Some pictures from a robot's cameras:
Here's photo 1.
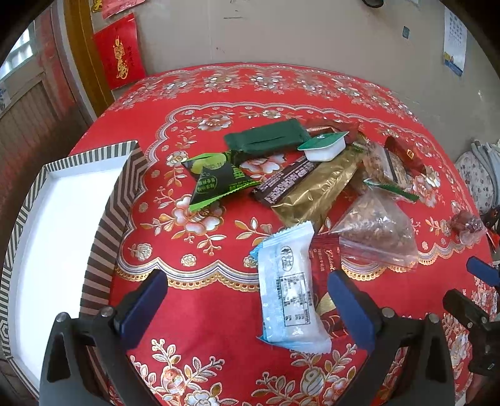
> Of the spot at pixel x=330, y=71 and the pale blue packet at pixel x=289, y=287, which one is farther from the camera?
spot at pixel x=330, y=71
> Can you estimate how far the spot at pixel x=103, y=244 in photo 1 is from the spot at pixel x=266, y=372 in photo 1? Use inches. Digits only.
6.3
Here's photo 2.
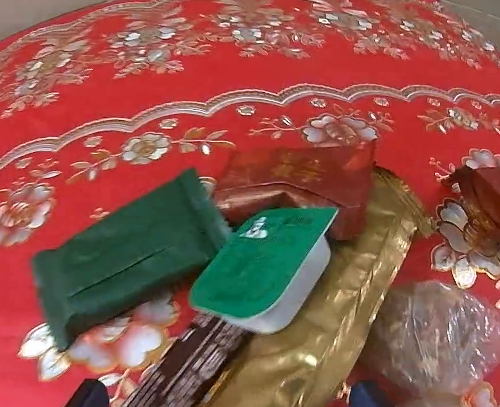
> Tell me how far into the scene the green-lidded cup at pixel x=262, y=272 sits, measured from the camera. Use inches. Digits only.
4.6
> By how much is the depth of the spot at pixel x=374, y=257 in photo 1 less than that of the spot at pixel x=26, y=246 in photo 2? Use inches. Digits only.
0.9
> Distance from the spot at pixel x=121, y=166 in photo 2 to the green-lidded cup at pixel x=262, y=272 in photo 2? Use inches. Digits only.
4.7
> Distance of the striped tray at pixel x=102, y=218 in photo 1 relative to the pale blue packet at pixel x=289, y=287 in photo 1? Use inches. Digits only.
5.9
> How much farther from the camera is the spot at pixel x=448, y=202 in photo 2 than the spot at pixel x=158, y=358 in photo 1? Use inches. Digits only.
3.2
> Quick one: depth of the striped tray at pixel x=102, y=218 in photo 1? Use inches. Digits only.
4.9
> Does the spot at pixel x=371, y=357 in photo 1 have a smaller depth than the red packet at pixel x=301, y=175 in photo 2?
Yes.
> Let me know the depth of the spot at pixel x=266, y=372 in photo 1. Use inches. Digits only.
4.0
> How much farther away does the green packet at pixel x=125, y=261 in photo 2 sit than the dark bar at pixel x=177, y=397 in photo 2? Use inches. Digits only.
1.2
